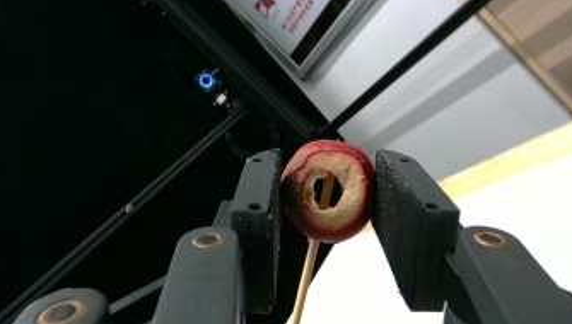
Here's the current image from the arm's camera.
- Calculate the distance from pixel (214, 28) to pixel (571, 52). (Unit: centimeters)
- About 131.7cm
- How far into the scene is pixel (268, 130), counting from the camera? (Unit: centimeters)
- About 162.9cm
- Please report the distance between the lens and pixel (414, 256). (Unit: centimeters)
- About 7.9cm
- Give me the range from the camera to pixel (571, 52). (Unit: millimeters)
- About 1180mm
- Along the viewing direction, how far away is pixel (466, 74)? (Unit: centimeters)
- About 136.2cm
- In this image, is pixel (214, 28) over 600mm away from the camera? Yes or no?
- Yes
